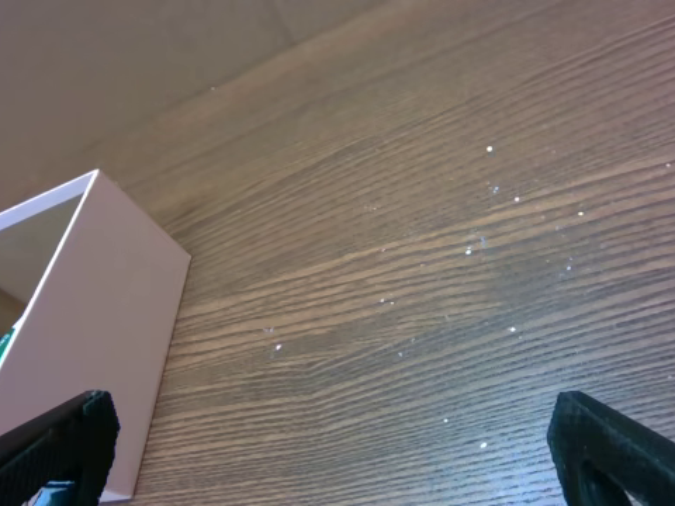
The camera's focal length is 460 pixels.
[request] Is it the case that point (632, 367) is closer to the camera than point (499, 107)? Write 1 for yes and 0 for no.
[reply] 1
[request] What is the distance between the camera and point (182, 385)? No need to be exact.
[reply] 297 mm
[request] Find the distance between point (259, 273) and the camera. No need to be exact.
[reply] 334 mm
